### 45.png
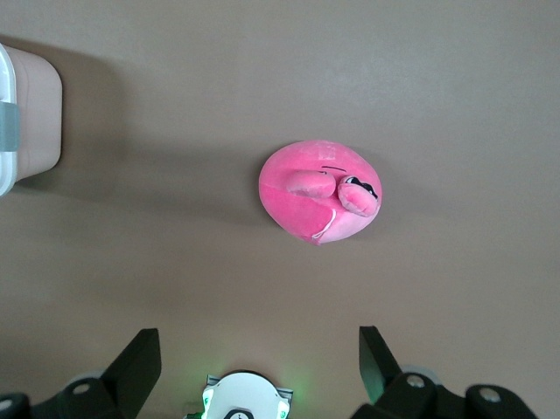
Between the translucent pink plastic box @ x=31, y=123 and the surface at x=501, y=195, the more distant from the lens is the surface at x=501, y=195.
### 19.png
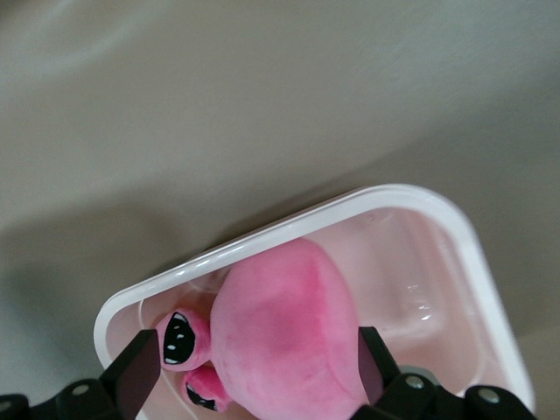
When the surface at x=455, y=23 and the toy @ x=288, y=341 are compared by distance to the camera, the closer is the toy @ x=288, y=341.
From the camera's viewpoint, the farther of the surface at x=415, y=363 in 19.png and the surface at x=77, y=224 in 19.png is the surface at x=77, y=224 in 19.png.
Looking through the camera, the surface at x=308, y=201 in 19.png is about 37.9 centimeters away.
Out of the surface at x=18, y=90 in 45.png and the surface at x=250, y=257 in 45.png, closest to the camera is the surface at x=18, y=90 in 45.png.
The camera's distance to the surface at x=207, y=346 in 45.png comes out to 69.9 centimeters.
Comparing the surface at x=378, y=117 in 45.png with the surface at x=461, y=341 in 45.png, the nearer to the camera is the surface at x=378, y=117 in 45.png.
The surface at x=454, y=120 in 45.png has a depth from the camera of 53.9 centimeters.
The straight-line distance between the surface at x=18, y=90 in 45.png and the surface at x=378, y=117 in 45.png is 52.1 centimeters.
